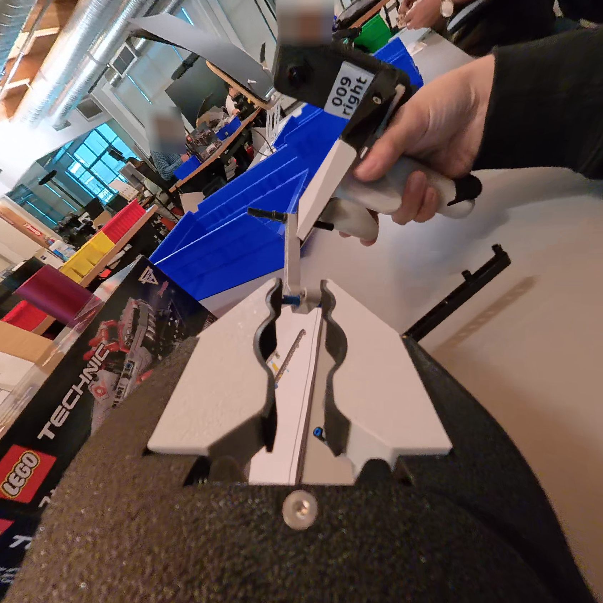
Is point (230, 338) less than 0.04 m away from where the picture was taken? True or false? False.
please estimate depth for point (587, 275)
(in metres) Roughly 0.189 m from the viewpoint.
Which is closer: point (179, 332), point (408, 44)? Point (179, 332) is closer to the camera.
